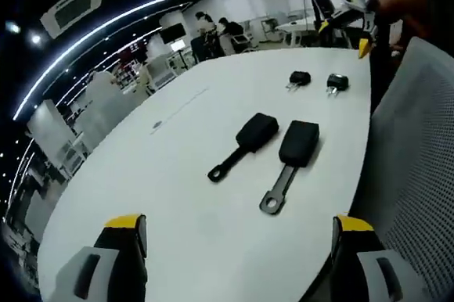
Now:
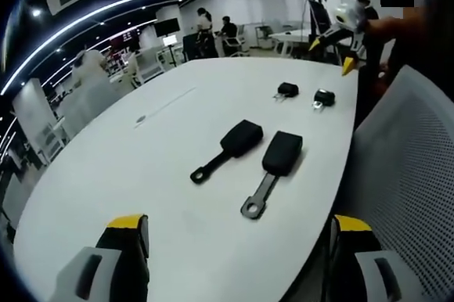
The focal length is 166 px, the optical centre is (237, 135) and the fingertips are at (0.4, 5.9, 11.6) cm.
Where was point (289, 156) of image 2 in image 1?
[306, 146]
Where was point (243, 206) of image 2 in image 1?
[261, 202]
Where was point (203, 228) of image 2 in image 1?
[221, 226]
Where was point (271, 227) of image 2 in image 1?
[291, 221]
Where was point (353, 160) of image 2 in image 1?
[373, 145]
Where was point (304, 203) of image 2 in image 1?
[325, 193]
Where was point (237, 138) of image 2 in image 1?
[252, 132]
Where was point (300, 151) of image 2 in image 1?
[317, 139]
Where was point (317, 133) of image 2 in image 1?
[333, 119]
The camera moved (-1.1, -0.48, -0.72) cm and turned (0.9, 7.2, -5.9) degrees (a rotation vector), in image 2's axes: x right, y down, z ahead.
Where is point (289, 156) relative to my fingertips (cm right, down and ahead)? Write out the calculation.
Match in image 1: (306, 146)
Lens distortion: small
Corrected for the turn = (306, 146) rotated by (-0.9, -7.2, 5.9) degrees = (281, 154)
Parallax in x = 281 - 289 = -8 px, too small to triangulate
Depth ≈ 24.4 cm
Right of the camera ≈ 7.9 cm
Down from the camera ≈ 3.2 cm
Offset = (right, down, depth) - fingertips = (7.9, 3.2, 24.4) - (0.4, 5.9, 11.6) = (7.5, -2.7, 12.8) cm
Between the fingers? no
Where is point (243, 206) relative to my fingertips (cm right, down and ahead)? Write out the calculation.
Match in image 1: (261, 202)
Lens distortion: too large to triangulate
Depth ≈ 21.7 cm
Right of the camera ≈ 0.7 cm
Down from the camera ≈ 10.0 cm
Offset = (right, down, depth) - fingertips = (0.7, 10.0, 21.7) - (0.4, 5.9, 11.6) = (0.3, 4.1, 10.1) cm
Between the fingers? no
